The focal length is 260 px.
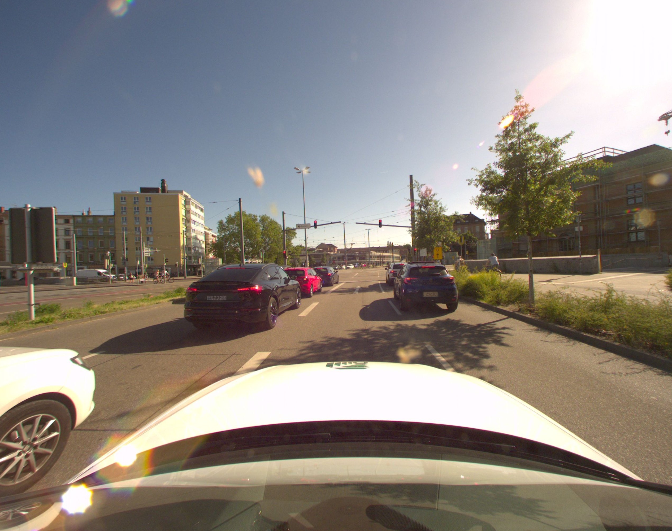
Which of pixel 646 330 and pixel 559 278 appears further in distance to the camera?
pixel 559 278

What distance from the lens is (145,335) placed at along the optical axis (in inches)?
233

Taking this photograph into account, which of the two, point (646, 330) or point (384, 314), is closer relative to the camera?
point (646, 330)

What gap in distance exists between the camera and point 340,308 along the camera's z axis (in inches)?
354

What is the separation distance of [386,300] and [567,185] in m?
6.70

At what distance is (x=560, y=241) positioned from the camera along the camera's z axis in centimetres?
3450

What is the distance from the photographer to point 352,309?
869 centimetres

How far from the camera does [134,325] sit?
6.98 metres

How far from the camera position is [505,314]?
23.7 ft

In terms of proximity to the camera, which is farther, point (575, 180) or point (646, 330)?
point (575, 180)

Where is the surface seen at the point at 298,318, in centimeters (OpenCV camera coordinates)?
(-106, 149, 738)

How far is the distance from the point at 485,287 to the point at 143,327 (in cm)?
1137

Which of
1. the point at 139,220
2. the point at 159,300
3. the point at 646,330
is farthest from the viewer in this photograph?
the point at 139,220

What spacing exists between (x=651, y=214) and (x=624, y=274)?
20.3 metres

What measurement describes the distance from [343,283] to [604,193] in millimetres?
35071

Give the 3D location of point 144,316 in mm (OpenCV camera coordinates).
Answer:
(-5974, 1562, 8250)

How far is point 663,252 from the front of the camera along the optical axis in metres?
22.0

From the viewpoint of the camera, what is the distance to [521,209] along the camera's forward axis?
7769mm

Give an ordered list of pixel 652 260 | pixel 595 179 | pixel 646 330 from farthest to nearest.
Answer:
1. pixel 652 260
2. pixel 595 179
3. pixel 646 330

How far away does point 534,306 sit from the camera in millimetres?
7086

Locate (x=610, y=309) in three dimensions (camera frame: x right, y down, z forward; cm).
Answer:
(541, 86, 489)

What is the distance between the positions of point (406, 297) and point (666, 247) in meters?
33.9

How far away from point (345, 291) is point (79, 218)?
8766cm
